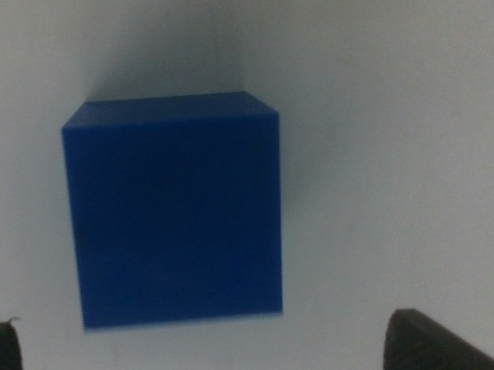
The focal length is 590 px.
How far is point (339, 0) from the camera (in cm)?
17.0
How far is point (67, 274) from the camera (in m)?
0.19
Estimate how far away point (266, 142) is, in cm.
13.2
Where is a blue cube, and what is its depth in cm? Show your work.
Pixel: (173, 157)
Opposite edges: (72, 216), (278, 199)
Span in the image = sqrt((278 - 72)^2 + (216 - 199)^2) = 207 px
True span ≈ 4.7 cm
Distance = focal length * true span / span in the image = 590 * 4.7 / 207 = 13.4 cm
